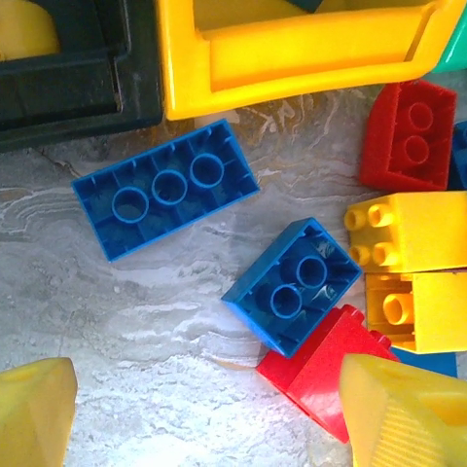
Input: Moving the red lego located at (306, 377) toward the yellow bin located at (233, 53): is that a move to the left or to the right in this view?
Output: Left.
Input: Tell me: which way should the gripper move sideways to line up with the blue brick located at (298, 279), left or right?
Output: Right.
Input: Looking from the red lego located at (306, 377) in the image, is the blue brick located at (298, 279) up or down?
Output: Up.
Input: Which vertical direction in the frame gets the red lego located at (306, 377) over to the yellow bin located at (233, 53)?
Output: Up.
